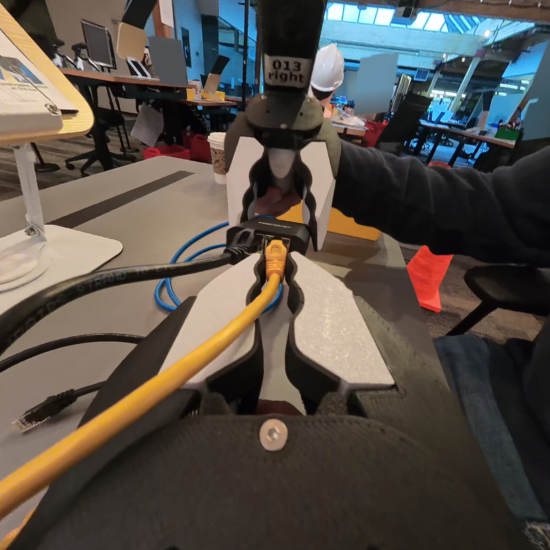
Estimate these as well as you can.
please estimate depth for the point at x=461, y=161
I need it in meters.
Approx. 4.796 m

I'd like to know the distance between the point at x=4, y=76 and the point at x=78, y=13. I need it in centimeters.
Approx. 797.1 cm

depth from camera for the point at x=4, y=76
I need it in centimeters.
Approx. 24.1 cm

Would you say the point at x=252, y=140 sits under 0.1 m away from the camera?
No

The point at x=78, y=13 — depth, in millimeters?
Approx. 4829 mm

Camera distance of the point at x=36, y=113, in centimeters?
Approx. 23.6 cm

